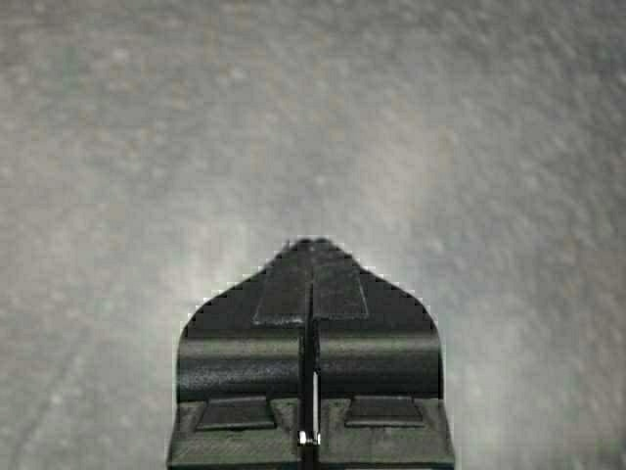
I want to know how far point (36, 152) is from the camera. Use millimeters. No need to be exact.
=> Roughly 535 millimetres.
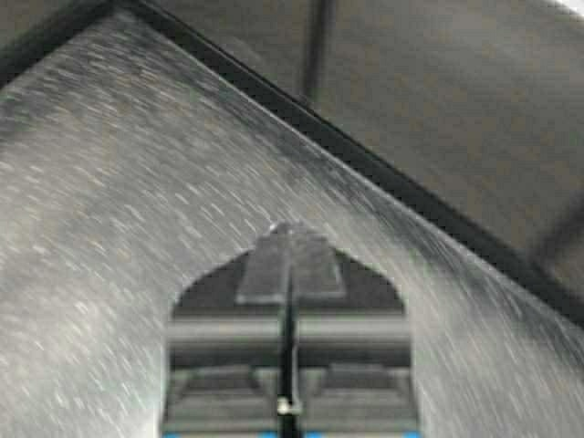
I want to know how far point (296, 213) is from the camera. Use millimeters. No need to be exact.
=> Roughly 966 millimetres.
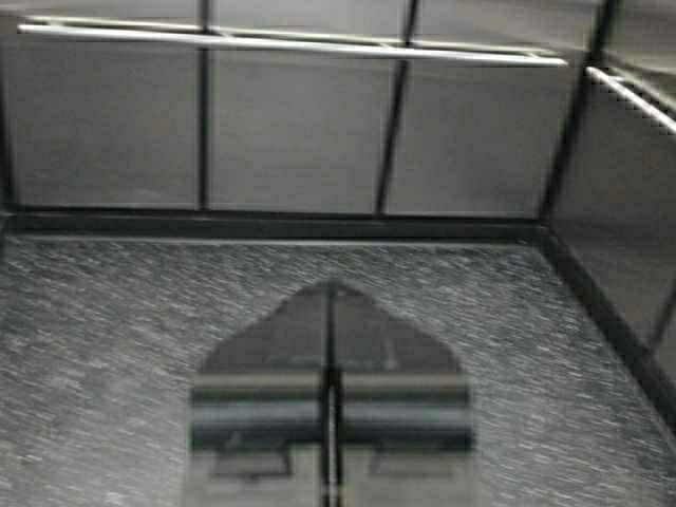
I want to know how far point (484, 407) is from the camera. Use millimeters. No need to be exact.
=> Roughly 1321 millimetres.
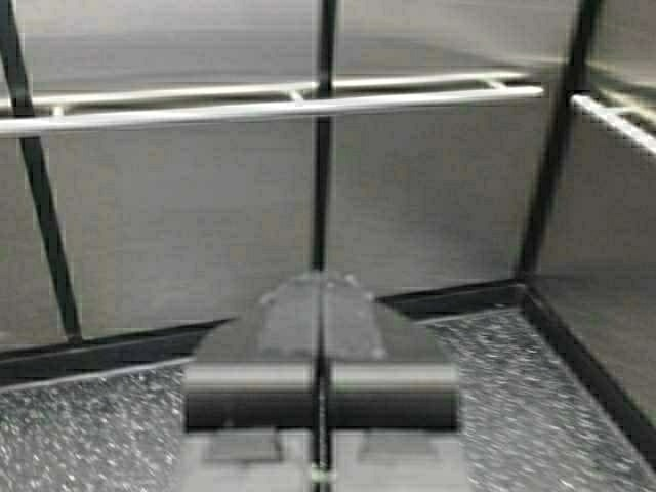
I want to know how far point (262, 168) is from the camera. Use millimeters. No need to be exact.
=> Roughly 1087 millimetres.
